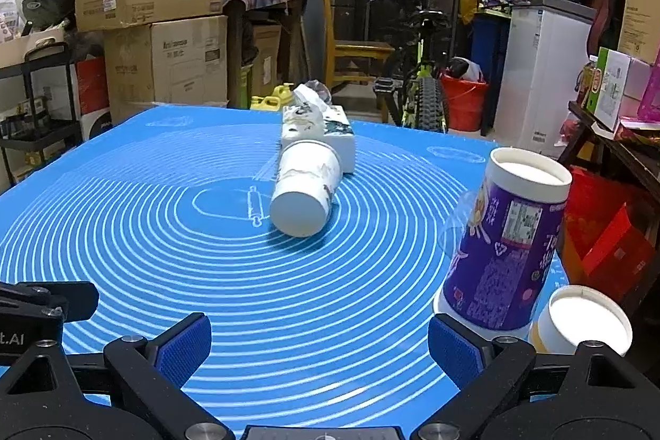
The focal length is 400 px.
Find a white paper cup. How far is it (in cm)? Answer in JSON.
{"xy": [310, 169], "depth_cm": 35.5}
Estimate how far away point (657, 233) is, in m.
0.665
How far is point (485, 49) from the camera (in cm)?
202.8
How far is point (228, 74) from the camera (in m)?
1.445
